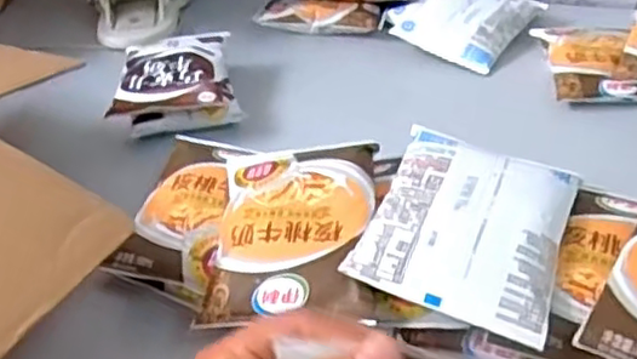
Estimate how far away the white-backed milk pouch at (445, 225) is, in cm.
41.7
